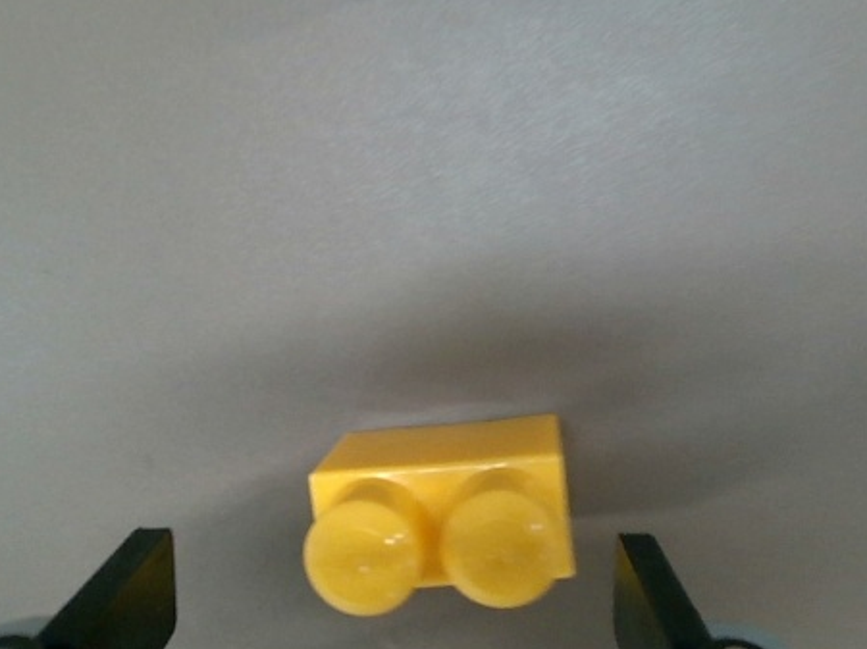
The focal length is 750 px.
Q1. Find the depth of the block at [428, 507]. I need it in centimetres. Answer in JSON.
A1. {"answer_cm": 17.8}

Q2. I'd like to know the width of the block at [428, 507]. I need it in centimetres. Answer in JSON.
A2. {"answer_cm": 6.0}

